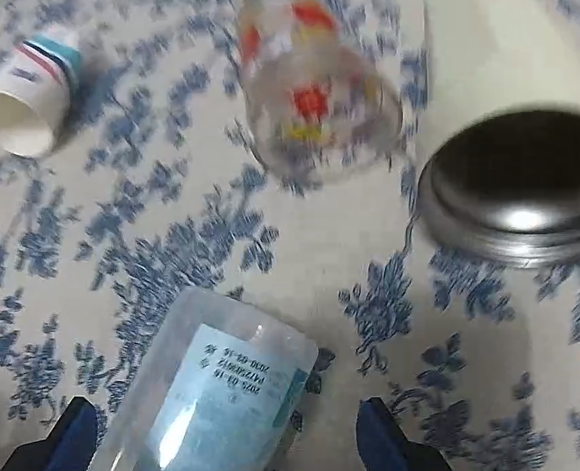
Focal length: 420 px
Operator: Which is closer: the surface at column 152, row 333, the surface at column 30, row 113?
1. the surface at column 30, row 113
2. the surface at column 152, row 333
Robot: 2
Operator: What's the depth to the surface at column 452, row 8?
1. 8 cm
2. 4 cm
3. 15 cm
Robot: 3
Operator: How far apart, point to point, are the surface at column 452, row 8 and the surface at column 578, row 340?
1. 15 cm
2. 28 cm
Robot: 1
Operator: Please tell me the depth of the surface at column 578, row 340 as seen from the camera.
1. 15 cm
2. 45 cm
3. 26 cm
Robot: 1
Operator: Is the distance from the camera to the surface at column 295, row 190 greater than the distance to the surface at column 264, row 415?
1. No
2. Yes
Robot: 2
Operator: what depth is the surface at column 49, row 11 at
1. 8 cm
2. 17 cm
3. 37 cm
4. 4 cm
Robot: 3
Operator: The surface at column 264, row 415 to the surface at column 152, row 333, how far?
1. 6 cm
2. 9 cm
3. 4 cm
4. 2 cm
Robot: 2
